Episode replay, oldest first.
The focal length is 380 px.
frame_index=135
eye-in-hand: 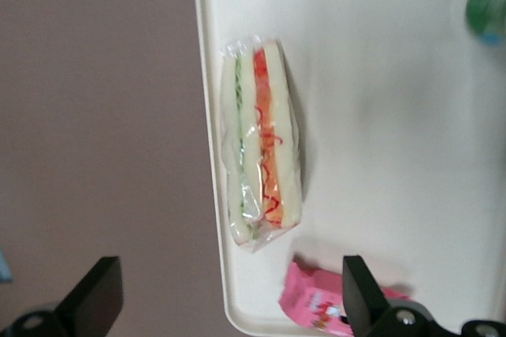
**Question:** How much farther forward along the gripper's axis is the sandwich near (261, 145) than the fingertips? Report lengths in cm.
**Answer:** 13.4 centimetres in the pointing direction.

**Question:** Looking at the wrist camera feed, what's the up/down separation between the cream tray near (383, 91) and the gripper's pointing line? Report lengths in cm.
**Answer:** Move 6.5 centimetres up.

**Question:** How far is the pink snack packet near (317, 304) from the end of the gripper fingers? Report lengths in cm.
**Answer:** I estimate 22.5 centimetres.

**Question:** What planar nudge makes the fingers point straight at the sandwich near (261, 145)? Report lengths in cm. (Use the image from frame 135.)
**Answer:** Move 1.1 centimetres right and 2.5 centimetres up to align with the sandwich near (261, 145).

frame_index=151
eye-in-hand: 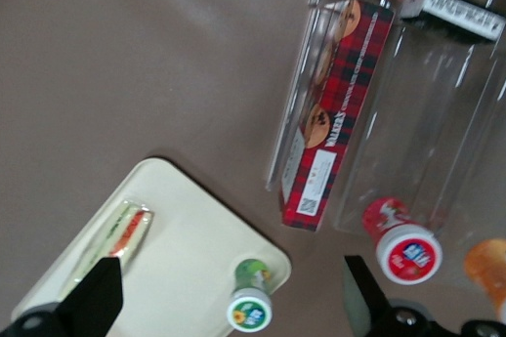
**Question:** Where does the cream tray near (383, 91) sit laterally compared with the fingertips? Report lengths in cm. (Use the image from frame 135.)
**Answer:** About 10.9 centimetres right.

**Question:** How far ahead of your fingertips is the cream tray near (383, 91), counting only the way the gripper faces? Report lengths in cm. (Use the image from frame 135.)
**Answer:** Estimated 15.7 centimetres.

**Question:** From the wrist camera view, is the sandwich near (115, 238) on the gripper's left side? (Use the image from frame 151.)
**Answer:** Yes.

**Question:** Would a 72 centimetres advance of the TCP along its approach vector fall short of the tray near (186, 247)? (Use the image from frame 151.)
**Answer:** No.

